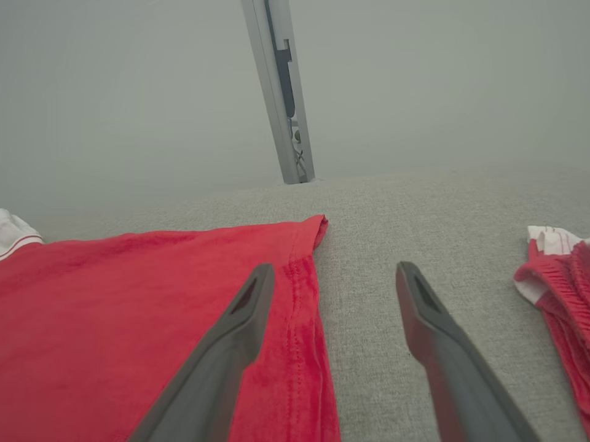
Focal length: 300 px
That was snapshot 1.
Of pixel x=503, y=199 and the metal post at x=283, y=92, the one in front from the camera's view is pixel x=503, y=199.
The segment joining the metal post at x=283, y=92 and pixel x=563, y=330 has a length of 57.8 centimetres.
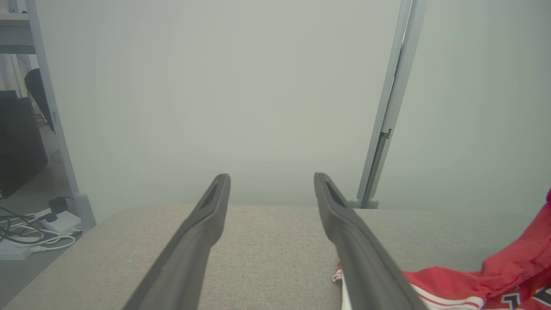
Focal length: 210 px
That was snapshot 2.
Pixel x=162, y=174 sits 68.3 centimetres from the camera.
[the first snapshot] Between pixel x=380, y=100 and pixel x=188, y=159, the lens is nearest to pixel x=380, y=100.
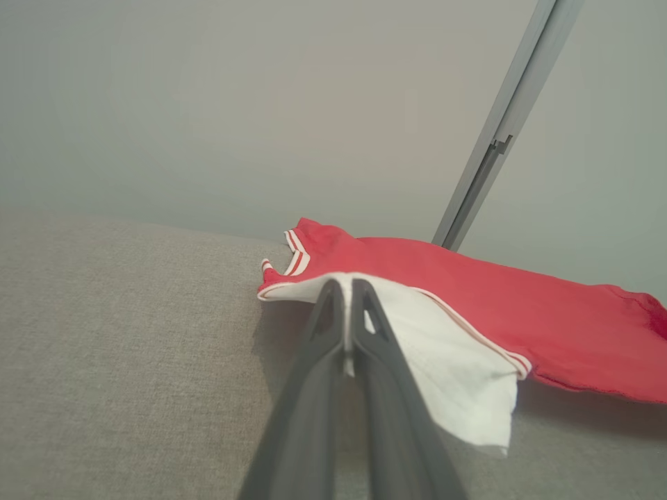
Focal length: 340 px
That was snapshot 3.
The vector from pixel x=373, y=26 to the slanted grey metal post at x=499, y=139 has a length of 29.6 centimetres.
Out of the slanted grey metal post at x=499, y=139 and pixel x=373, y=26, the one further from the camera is the slanted grey metal post at x=499, y=139.
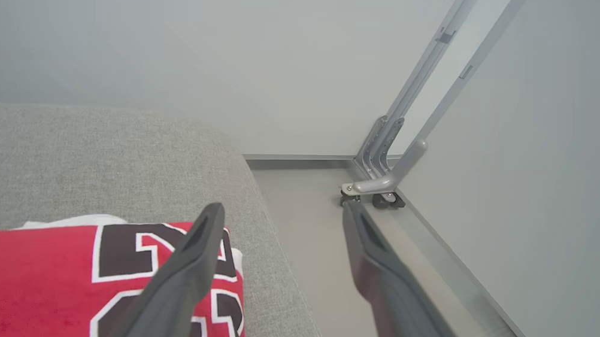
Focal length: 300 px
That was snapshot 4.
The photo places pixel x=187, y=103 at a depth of 63.0 centimetres.
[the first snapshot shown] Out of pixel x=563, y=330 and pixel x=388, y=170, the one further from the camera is pixel x=388, y=170.
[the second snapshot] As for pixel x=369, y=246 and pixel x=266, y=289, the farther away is pixel x=266, y=289.
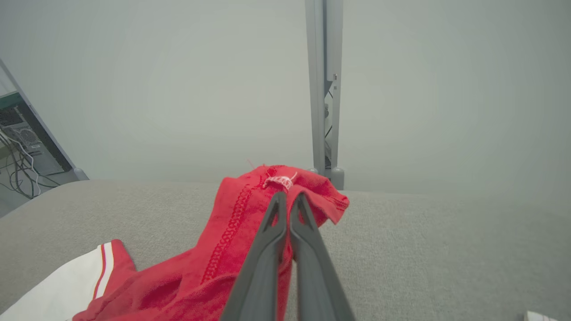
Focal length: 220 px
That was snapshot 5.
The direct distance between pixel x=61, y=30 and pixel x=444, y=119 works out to 103.6 centimetres.
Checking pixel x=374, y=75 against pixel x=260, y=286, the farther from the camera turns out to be pixel x=374, y=75.
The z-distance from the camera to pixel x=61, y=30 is 57.7 centimetres.
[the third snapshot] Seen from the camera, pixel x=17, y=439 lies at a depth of 14.0 centimetres.
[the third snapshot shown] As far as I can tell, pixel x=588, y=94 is 57.2 centimetres from the camera.
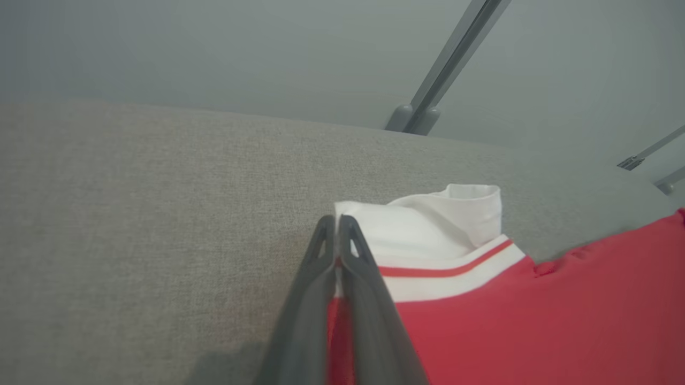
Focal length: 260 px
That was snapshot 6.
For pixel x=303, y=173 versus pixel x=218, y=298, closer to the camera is pixel x=218, y=298.
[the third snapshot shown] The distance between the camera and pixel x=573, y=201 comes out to 67.4 centimetres.
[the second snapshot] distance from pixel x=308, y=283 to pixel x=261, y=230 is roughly 12.6 centimetres
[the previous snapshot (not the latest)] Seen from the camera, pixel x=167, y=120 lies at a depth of 68.0 centimetres.
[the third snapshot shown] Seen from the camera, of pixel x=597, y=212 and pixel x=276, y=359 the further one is pixel x=597, y=212.
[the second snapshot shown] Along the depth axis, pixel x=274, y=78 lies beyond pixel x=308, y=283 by 33.9 centimetres.
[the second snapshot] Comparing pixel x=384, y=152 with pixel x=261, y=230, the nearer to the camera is pixel x=261, y=230.
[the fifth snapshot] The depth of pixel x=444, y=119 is 51.0 centimetres.
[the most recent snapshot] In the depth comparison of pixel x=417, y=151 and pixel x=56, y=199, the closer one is pixel x=56, y=199.
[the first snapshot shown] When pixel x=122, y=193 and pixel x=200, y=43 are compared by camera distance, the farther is pixel x=122, y=193.
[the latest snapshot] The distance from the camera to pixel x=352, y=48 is 34.5 centimetres.
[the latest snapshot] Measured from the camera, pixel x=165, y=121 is 16.3 centimetres away.
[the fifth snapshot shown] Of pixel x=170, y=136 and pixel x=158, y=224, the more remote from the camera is pixel x=170, y=136.
